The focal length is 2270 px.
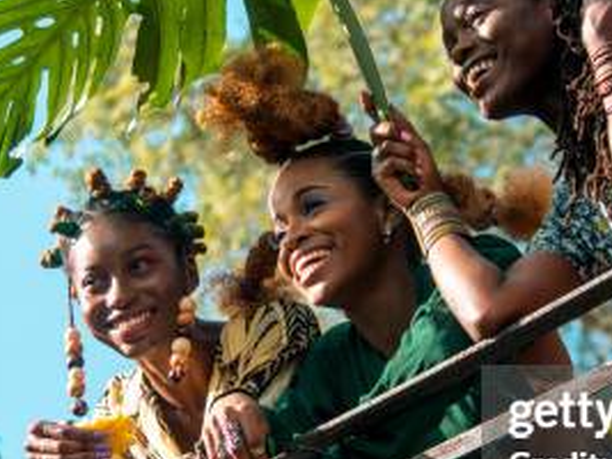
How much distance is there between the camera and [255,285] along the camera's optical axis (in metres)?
4.90

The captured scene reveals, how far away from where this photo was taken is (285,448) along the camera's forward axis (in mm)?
3994

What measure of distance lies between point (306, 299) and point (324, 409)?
1.67 feet

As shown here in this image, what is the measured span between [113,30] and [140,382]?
0.76m

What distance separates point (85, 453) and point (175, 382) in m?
0.41

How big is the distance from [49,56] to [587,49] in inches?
61.8

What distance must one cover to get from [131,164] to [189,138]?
0.46m

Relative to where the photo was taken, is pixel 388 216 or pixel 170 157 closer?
pixel 388 216

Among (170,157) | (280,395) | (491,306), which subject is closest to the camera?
(491,306)

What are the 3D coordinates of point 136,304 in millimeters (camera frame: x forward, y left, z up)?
(4847, 362, -159)

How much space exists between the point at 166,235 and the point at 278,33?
512 millimetres

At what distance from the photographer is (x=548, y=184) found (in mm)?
4790

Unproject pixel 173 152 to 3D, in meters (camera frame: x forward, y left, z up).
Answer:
(15.47, 0.90, 0.52)

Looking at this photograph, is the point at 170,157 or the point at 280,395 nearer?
the point at 280,395

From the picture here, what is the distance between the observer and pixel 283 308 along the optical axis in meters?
4.76

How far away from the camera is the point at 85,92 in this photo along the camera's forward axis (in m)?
4.91

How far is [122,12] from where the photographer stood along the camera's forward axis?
16.2ft

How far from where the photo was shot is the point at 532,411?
3595 mm

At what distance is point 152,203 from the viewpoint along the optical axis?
5.03 metres

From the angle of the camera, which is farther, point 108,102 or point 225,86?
point 108,102

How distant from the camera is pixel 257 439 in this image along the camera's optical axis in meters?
4.00

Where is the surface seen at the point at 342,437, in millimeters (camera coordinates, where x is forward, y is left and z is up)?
(3926, -64, -360)

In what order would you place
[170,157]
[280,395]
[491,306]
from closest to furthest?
[491,306] < [280,395] < [170,157]
